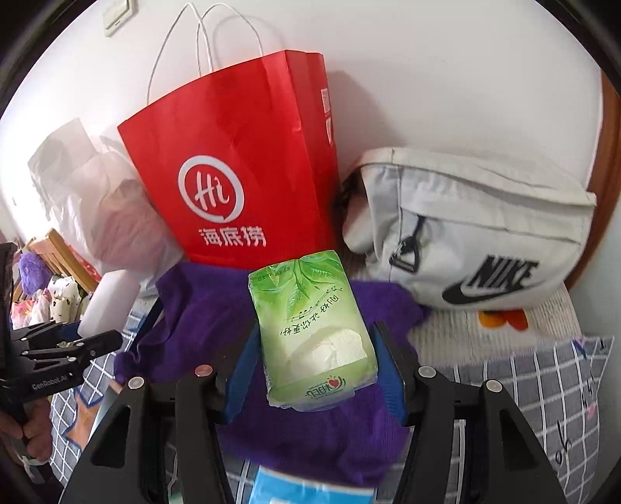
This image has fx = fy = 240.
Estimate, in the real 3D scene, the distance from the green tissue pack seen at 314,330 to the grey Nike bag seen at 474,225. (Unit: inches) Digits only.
7.2
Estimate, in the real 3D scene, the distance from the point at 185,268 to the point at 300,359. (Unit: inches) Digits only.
12.0
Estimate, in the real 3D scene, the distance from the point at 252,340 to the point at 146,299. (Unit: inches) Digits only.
14.4
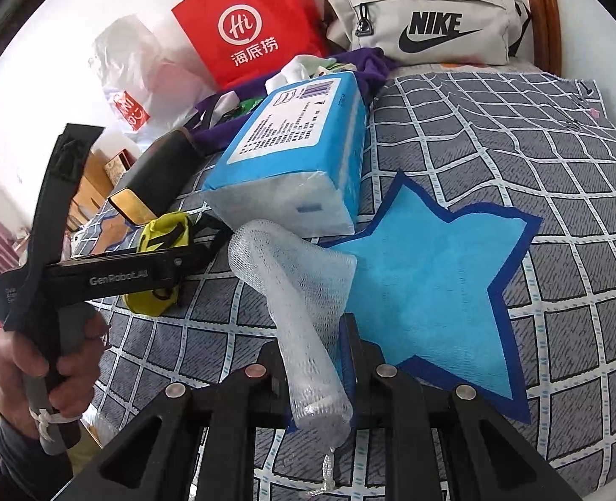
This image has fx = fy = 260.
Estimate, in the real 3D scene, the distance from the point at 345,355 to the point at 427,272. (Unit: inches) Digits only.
2.5
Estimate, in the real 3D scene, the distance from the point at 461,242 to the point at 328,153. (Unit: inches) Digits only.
3.4
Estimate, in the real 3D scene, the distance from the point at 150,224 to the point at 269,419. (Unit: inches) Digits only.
8.9
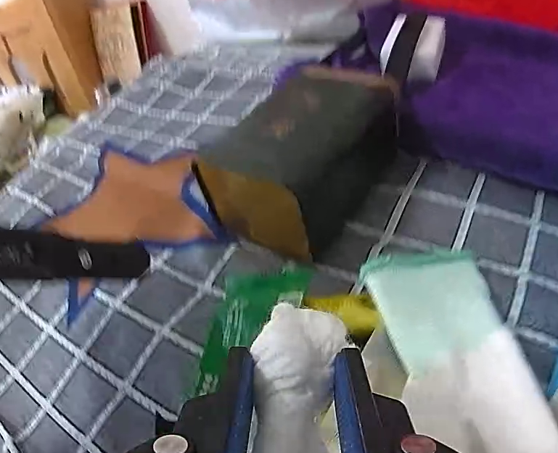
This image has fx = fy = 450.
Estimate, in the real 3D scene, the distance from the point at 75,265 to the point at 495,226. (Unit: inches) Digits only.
9.0
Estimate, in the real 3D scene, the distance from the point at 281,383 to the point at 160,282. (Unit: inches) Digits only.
7.1
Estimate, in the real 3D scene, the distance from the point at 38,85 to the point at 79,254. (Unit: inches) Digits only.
46.9
